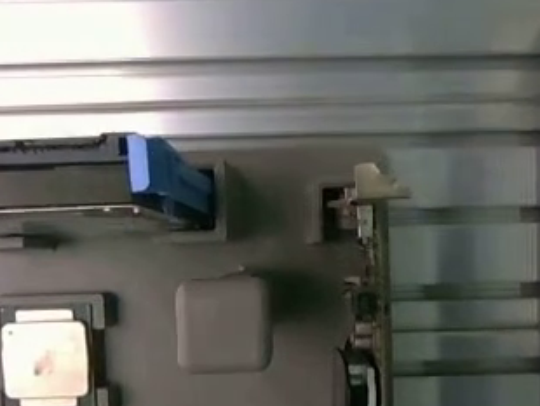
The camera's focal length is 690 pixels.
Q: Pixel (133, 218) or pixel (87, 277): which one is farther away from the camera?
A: pixel (87, 277)
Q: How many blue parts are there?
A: There is one blue part.
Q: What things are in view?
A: A dark grey tray, a dark part with a blue end, a circuit board with a metal bracket, a square chip
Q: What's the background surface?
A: Ridged, shiny metal panels
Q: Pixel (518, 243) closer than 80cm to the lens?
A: yep
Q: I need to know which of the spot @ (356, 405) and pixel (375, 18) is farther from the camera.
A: pixel (375, 18)
